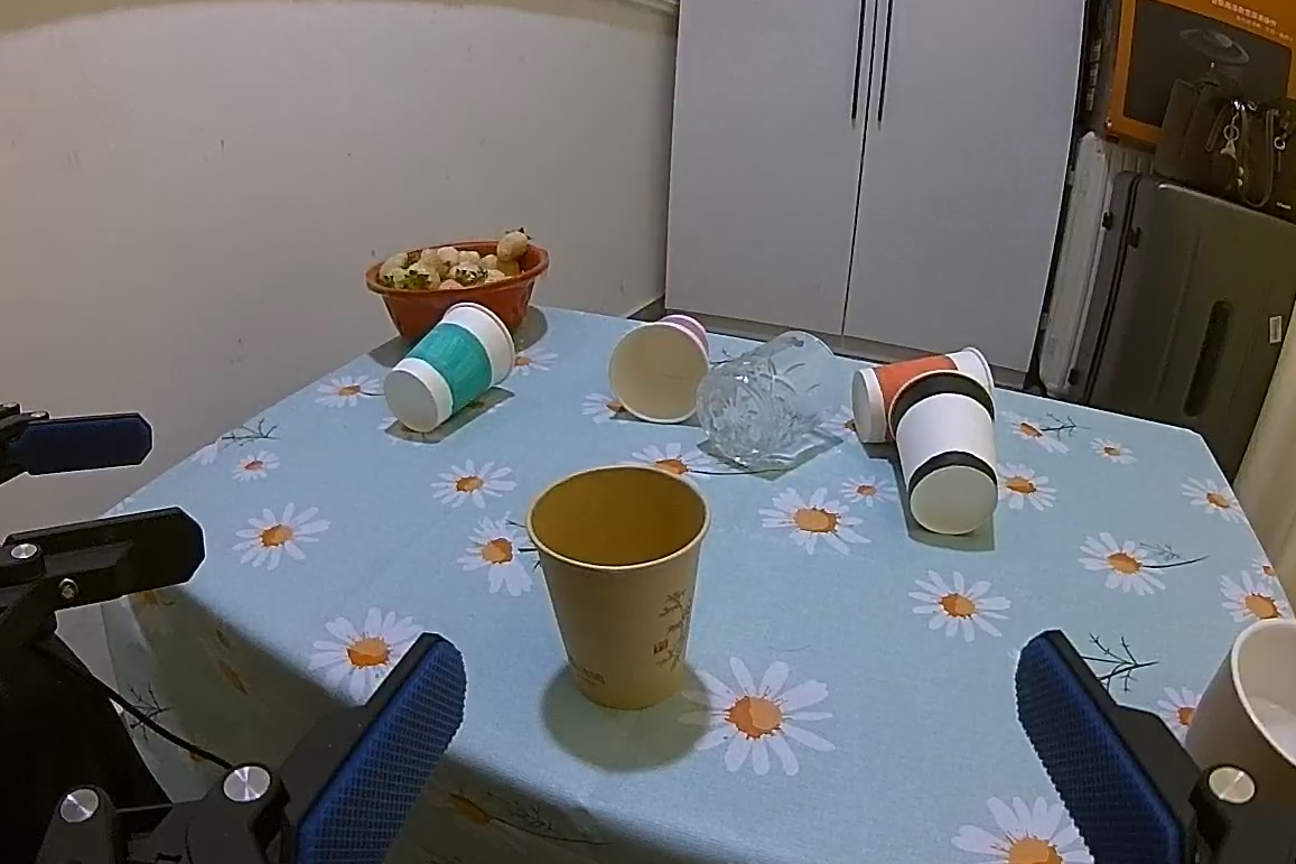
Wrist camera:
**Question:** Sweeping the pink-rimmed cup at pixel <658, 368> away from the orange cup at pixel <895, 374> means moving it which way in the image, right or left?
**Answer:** left

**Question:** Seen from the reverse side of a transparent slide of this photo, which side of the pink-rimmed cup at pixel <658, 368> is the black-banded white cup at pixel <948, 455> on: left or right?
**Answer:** left

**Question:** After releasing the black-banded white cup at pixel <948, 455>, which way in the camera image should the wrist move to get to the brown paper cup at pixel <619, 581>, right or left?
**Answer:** left

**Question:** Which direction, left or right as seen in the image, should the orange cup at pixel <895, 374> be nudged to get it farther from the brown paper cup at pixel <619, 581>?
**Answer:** right

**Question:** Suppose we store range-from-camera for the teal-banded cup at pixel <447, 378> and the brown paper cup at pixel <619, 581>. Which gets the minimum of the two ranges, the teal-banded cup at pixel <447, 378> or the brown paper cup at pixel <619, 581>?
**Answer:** the brown paper cup

